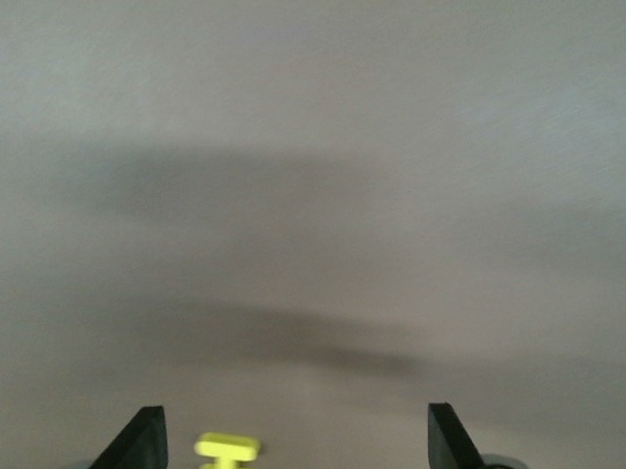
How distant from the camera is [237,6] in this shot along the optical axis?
8.07 inches

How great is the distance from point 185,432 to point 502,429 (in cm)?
17.0

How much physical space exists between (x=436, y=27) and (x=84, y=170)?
18.3 cm

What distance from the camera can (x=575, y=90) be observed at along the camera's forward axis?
0.191 meters

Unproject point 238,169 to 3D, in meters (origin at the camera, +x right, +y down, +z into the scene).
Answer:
(-0.036, -0.031, 0.218)

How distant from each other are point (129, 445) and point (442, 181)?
162 mm

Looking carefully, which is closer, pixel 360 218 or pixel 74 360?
pixel 360 218

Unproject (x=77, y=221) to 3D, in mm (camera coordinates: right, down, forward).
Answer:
(-122, -7, 234)

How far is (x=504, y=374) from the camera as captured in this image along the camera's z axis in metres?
0.216

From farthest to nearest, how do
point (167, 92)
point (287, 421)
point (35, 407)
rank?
point (35, 407) > point (287, 421) > point (167, 92)

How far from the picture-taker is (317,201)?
21.5 centimetres

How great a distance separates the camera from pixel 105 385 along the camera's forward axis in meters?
0.248

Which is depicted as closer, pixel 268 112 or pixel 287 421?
pixel 268 112

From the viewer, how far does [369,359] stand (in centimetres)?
22.4

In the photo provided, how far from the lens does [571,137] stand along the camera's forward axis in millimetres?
194

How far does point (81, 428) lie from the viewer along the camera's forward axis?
25.5 centimetres

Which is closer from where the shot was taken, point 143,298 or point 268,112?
point 268,112

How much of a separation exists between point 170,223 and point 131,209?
0.022m

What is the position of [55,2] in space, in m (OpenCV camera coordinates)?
(-0.122, -0.110, 0.216)

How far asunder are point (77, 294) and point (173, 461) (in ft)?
0.354

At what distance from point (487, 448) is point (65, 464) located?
0.791 ft

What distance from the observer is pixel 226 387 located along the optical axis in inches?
9.38

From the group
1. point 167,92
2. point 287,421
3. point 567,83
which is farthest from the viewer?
point 287,421
